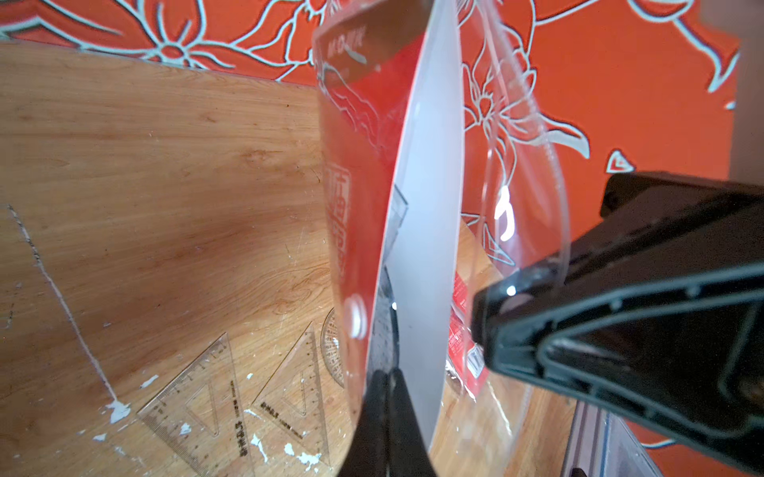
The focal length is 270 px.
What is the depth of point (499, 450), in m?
0.34
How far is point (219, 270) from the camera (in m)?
0.27
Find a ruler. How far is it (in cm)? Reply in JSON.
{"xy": [194, 413], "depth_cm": 20.5}
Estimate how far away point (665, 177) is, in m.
0.10
